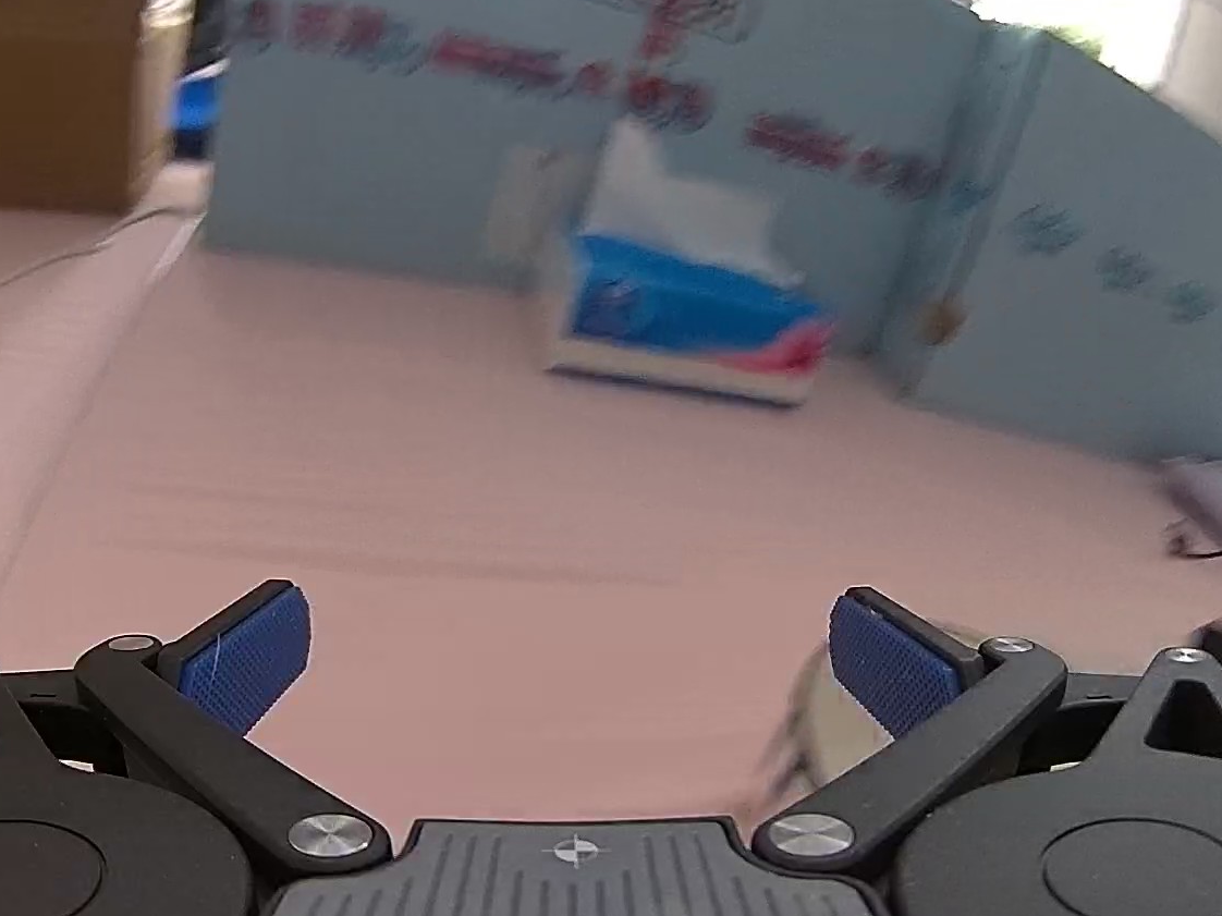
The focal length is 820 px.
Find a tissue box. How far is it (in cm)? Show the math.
Position in the image: (622, 308)
Opposite edges: (674, 385), (693, 263)
Size in pixels = sqrt((693 - 674)^2 + (385 - 263)^2) = 123 px
Real size: about 6.8 cm
Depth = focal length * real size / size in pixels = 820 * 6.8 / 123 = 45.3 cm
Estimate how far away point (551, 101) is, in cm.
46.5
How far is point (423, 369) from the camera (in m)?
0.41
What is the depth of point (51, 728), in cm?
7.7
